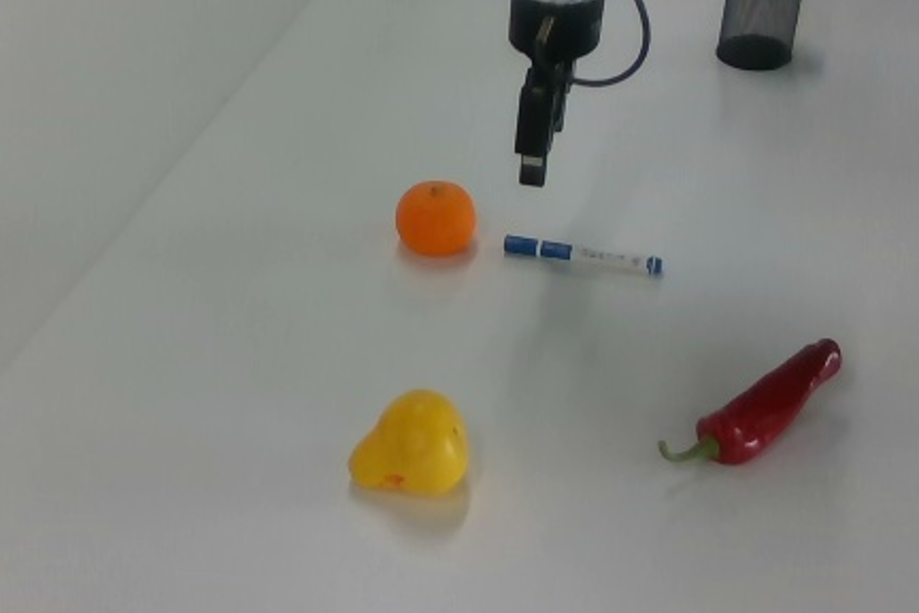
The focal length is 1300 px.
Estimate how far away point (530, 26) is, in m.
1.032
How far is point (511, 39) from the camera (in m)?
1.059
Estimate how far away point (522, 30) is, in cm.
104.0
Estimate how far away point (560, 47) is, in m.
1.032
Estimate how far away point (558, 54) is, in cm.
103.6
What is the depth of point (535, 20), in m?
1.025
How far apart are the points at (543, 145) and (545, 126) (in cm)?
1.7
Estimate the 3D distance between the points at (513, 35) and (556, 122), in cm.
8.0
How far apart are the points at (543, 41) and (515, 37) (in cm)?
2.7
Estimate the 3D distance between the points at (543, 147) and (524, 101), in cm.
4.3
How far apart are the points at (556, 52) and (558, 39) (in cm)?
1.1
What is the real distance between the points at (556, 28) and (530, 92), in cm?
5.3
